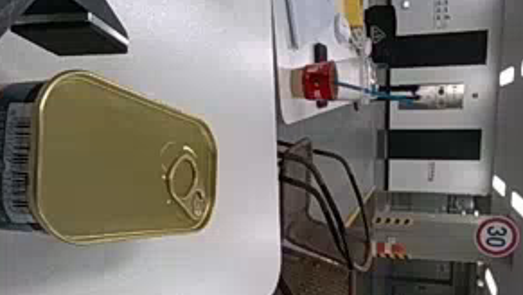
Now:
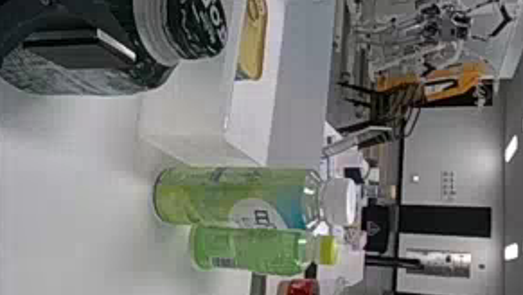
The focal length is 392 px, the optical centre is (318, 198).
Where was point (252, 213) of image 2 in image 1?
out of view
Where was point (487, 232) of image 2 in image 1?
[482, 59]
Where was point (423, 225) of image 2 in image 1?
[415, 58]
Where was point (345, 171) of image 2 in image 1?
out of view
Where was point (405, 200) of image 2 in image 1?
[395, 31]
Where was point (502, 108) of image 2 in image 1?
out of view
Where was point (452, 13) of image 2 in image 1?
out of view
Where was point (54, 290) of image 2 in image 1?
out of view
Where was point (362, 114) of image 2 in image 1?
out of view
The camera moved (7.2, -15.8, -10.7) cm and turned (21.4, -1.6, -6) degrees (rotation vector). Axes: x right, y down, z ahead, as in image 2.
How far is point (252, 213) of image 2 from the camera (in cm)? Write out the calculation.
Same point in image 1: out of view, so can't triangulate
Depth ~ 32.8 cm
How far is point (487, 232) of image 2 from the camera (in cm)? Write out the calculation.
Same point in image 1: (482, 59)
Lens distortion: small
Without the rotation = (482, 59) rotated by (-21.4, 1.6, 6) degrees = (492, 227)
Disparity in x = 492 - 487 = 5 px, too small to triangulate
Depth ~ 891.6 cm
